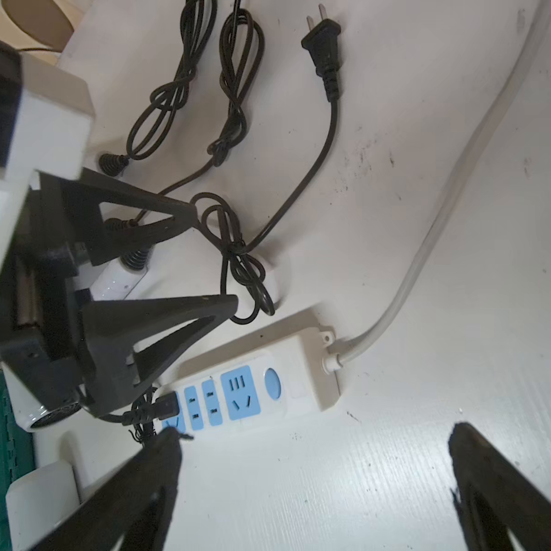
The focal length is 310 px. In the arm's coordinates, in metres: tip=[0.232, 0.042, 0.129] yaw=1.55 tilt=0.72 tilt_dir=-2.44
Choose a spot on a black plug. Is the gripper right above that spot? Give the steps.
Black plug: at (320, 41)
Spot straight below the gripper: (404, 365)
Offset right in the picture ≈ -0.052 m
Offset up in the picture ≈ 0.213 m
Picture right, in the arm's axes = (cos(yaw), sin(yaw)) = (cos(1.55), sin(1.55)) = (0.021, 1.000)
Picture up, in the arm's axes = (-sin(yaw), cos(yaw)) = (-1.000, 0.021)
Move = offset right × picture right + offset up × picture up = -0.052 × (0.021, 1.000) + 0.213 × (-1.000, 0.021) = (-0.214, -0.048) m
Goal = tip + move = (0.232, 0.042) + (-0.214, -0.048) = (0.018, -0.006) m
Distance to move = √((-0.214)² + (-0.048)²) = 0.219 m
Lined up (within 0.02 m)? 0.219 ≥ 0.02, so no
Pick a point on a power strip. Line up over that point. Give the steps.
Power strip: at (271, 385)
Spot straight below the gripper: (404, 365)
Offset right in the picture ≈ -0.087 m
Offset up in the picture ≈ -0.019 m
Picture right, in the arm's axes = (cos(yaw), sin(yaw)) = (cos(1.55), sin(1.55)) = (0.021, 1.000)
Picture up, in the arm's axes = (-sin(yaw), cos(yaw)) = (-1.000, 0.021)
Move = offset right × picture right + offset up × picture up = -0.087 × (0.021, 1.000) + (-0.019) × (-1.000, 0.021) = (0.017, -0.087) m
Goal = tip + move = (0.232, 0.042) + (0.017, -0.087) = (0.249, -0.045) m
Distance to move = √(0.017² + (-0.087)²) = 0.089 m
Lined up before the move (within 0.02 m)? 0.089 ≥ 0.02, so no
